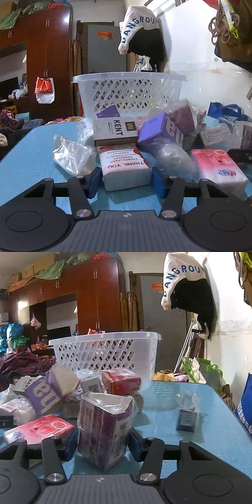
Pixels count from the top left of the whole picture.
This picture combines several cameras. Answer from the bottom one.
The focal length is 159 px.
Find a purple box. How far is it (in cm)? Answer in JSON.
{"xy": [104, 428], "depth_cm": 10.8}
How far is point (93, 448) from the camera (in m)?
0.119
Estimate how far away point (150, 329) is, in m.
2.480
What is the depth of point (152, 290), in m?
2.210
